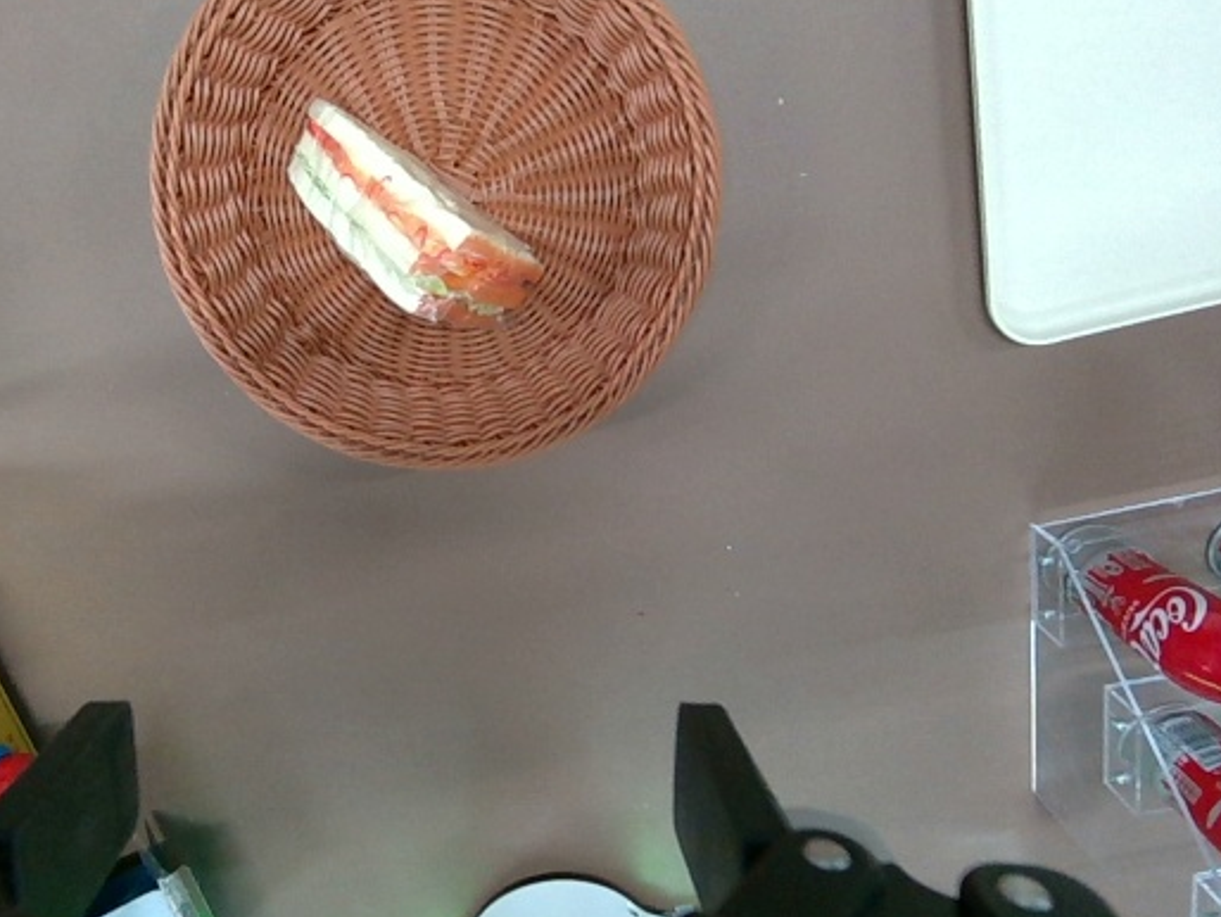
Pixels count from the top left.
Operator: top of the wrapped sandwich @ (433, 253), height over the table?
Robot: roughly 0.134 meters
